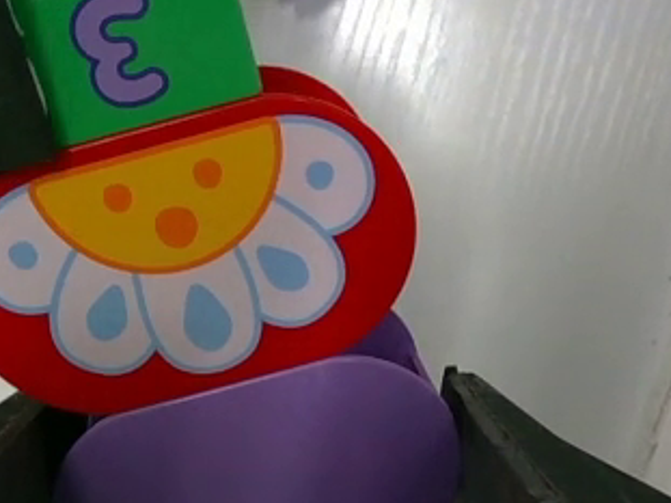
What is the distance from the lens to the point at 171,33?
10.4 centimetres

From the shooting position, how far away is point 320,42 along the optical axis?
0.789ft

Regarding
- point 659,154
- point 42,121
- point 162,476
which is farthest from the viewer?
point 659,154

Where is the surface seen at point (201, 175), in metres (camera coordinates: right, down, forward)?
(-0.017, -0.010, 0.109)

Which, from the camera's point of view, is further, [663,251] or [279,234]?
[663,251]

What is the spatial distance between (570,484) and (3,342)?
0.075 meters

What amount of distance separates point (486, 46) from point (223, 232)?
146 mm

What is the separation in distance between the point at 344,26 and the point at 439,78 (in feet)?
0.099

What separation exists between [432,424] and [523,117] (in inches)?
5.14

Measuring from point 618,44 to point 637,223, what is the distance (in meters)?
0.048

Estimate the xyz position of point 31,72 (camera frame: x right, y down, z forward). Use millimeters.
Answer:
(-36, -21, 99)

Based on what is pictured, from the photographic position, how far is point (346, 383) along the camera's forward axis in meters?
0.122

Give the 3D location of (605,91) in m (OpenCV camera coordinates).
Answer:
(0.072, -0.043, 0.232)

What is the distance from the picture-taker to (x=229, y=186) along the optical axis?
11.0 centimetres

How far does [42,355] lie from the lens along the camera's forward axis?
11.4cm

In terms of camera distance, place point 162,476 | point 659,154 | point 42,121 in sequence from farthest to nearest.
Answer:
1. point 659,154
2. point 162,476
3. point 42,121

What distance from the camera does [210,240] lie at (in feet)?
0.366

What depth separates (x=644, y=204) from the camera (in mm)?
234

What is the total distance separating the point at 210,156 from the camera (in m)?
0.108

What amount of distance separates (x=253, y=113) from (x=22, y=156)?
0.096 ft

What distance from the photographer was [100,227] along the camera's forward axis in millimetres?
109

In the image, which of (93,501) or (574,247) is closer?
(93,501)

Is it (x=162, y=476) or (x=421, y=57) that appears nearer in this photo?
(x=162, y=476)
